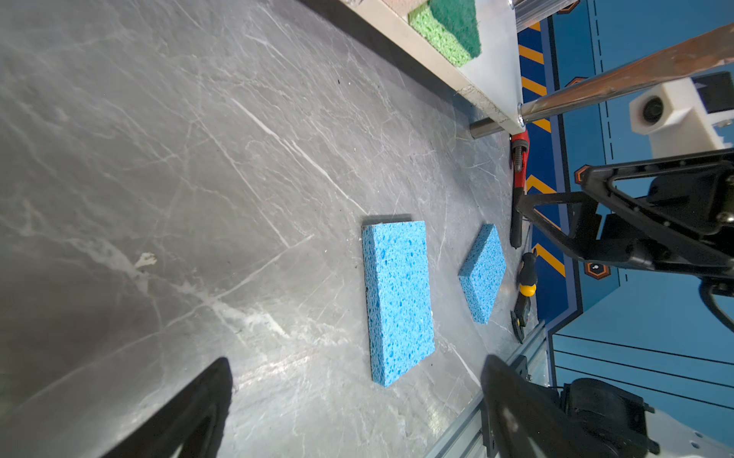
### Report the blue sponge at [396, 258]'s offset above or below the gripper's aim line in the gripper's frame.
Down by 3.6 cm

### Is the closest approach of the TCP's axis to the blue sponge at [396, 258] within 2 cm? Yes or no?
No

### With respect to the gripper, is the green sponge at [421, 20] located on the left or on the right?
Right

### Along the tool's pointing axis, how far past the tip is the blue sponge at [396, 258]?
12.3 cm

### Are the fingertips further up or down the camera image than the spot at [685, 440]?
Up

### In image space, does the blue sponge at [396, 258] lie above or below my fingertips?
Above

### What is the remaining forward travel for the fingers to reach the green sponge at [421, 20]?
13.5 cm

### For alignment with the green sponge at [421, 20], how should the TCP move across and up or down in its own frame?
Right by 3.9 cm and up by 12.3 cm

